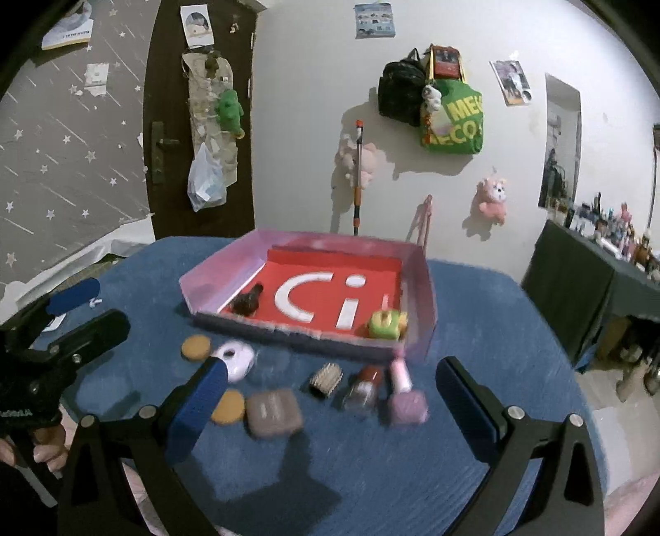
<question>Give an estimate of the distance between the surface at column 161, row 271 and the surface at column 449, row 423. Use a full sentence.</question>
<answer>The Euclidean distance from the surface at column 161, row 271 to the surface at column 449, row 423 measures 57.5 centimetres.</answer>
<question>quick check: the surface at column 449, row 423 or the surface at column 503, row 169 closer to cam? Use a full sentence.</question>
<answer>Between the surface at column 449, row 423 and the surface at column 503, row 169, the one closer to the camera is the surface at column 449, row 423.</answer>
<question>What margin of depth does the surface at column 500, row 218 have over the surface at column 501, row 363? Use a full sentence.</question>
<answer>The surface at column 500, row 218 is farther from the camera than the surface at column 501, row 363 by 83.4 centimetres.</answer>
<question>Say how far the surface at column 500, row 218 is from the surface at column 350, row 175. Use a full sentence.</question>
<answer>Between the surface at column 500, row 218 and the surface at column 350, row 175, the distance is 84.2 centimetres.</answer>
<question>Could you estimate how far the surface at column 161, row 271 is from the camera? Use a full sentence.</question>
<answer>The photo places the surface at column 161, row 271 at a depth of 46.3 centimetres.</answer>
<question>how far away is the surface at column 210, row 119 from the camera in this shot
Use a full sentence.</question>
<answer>The distance from the camera to the surface at column 210, row 119 comes out to 89.4 centimetres.</answer>
